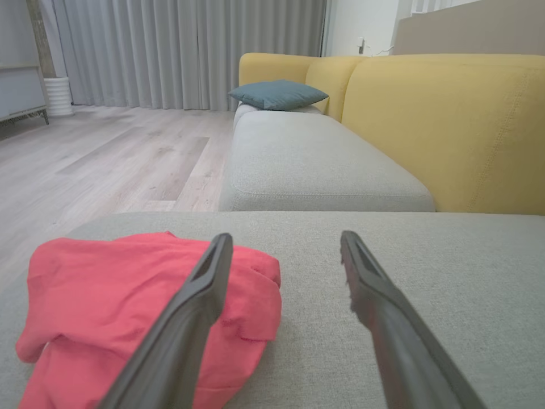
<question>Does the spot at pixel 147,114 appear closer to the camera than the blue pillow seen at 276,94 in this picture?</question>
<answer>No</answer>
<question>Does the spot at pixel 93,210 appear closer to the camera than the spot at pixel 127,286 in this picture?</question>
<answer>No</answer>
<question>Does the spot at pixel 448,136 appear closer to the camera than the spot at pixel 399,320 in this picture?</question>
<answer>No</answer>
<question>Does the spot at pixel 258,38 appear closer to the camera than the spot at pixel 43,165 in this picture?</question>
<answer>No</answer>
<question>Judging from the image, how far is the blue pillow seen at 276,94 from the spot at pixel 448,136? [meters]</question>
<answer>Roughly 1.16 metres</answer>
